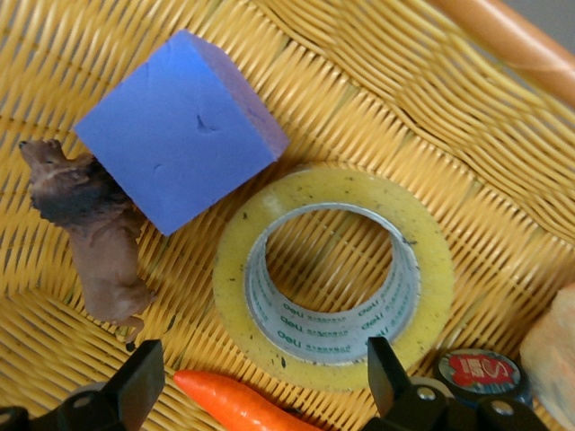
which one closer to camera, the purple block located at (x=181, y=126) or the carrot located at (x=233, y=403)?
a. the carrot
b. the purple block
b.
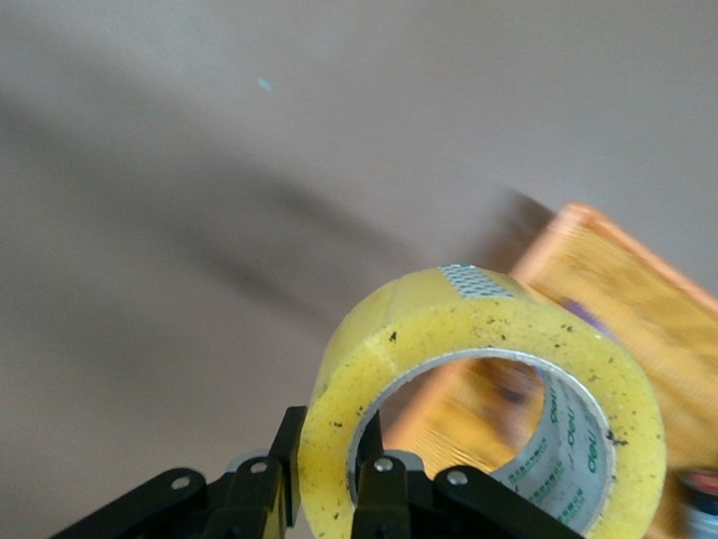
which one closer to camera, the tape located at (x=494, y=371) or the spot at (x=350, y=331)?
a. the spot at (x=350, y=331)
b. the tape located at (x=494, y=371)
a.
